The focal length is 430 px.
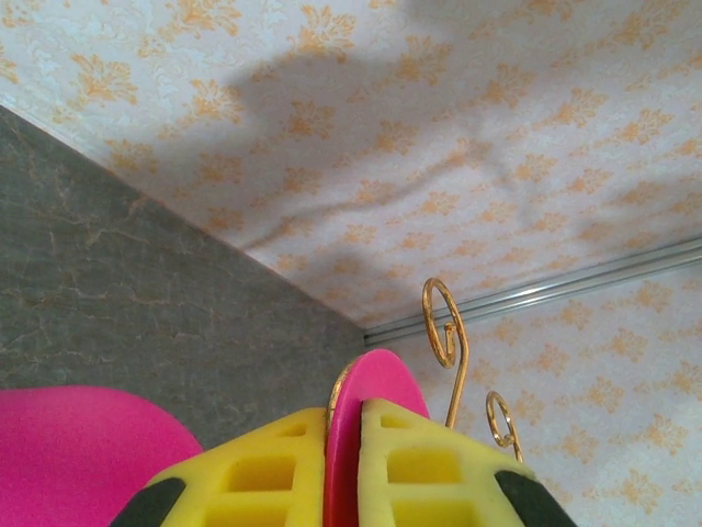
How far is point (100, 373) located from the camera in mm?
399

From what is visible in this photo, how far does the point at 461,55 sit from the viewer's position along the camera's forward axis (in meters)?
0.392

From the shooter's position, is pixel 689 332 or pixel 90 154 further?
pixel 689 332

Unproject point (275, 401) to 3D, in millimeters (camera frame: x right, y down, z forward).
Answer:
(-98, 192, 606)

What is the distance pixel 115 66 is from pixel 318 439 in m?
0.413

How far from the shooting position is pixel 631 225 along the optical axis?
2.186 feet

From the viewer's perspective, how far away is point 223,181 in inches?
20.25

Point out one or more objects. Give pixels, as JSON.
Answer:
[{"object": "pink bowl", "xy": [77, 450]}]

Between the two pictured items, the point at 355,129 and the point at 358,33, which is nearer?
the point at 358,33

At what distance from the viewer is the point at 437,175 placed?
21.06 inches

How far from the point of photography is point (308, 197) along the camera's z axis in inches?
21.76

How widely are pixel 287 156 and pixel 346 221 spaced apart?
0.489 ft

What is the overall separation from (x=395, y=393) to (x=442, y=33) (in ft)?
1.166

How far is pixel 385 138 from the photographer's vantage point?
47.6 cm

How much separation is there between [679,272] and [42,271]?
0.903m

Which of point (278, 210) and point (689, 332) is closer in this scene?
point (278, 210)

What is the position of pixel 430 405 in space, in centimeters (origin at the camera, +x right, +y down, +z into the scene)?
(16.8, 27.9, 85.3)

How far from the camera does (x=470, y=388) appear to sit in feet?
2.714
